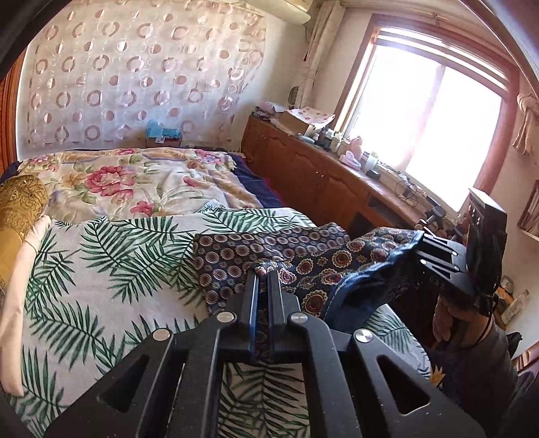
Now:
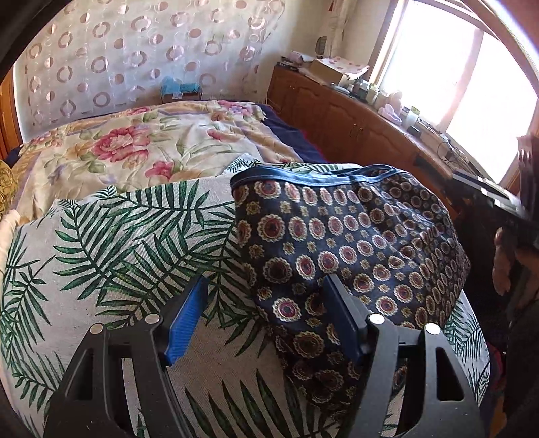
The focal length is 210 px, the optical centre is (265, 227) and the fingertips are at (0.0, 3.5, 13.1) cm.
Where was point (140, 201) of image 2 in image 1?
[137, 225]
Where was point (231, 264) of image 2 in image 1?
[187, 262]
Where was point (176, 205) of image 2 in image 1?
[158, 229]
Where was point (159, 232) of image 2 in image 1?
[148, 243]
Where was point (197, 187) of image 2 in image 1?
[171, 220]
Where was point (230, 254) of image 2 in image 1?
[187, 257]
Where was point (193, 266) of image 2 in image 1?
[166, 261]
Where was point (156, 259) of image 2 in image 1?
[146, 256]
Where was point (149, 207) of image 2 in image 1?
[143, 229]
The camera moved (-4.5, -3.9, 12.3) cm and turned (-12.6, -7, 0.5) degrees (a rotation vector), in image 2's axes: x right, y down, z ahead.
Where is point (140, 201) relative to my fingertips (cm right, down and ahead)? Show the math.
Same point in image 1: (137, 225)
Lens distortion: too large to triangulate
Depth ≈ 16.3 cm
Right of the camera ≈ -11.2 cm
Down from the camera ≈ -2.3 cm
Offset = (right, down, depth) − fingertips = (-11.2, -2.3, 16.3) − (0.0, 3.5, 13.1) = (-11.2, -5.8, 3.2) cm
Is that point where the fingertips would close? no
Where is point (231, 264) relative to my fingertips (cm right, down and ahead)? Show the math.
Same point in image 1: (187, 262)
Lens distortion: small
Corrected for the turn = (187, 262) rotated by (12.6, 7, -0.5) degrees = (216, 216)
Parallax in y = 216 − 264 = -48 px
Pixels from centre = 216 − 227 = -11 px
Depth = (focal length × move down − pixels from centre × move ahead) / parallax = (210 × (-3.9) − (-11) × 12.3) / (-48) = (-819 − (-135.3)) / (-48) = -683.7 / (-48) = 14.2 cm
Right of the camera = (x − centre x) × depth / focal length = (231 − 265) × 14.2 / 210 = -2.3 cm
Down from the camera = (y − centre y) × depth / focal length = (264 − 227) × 14.2 / 210 = 2.5 cm
Offset = (right, down, depth) − fingertips = (-2.3, 2.5, 14.2) − (0.0, 3.5, 13.1) = (-2.3, -1.0, 1.1) cm
Is that point where the fingertips would close? maybe
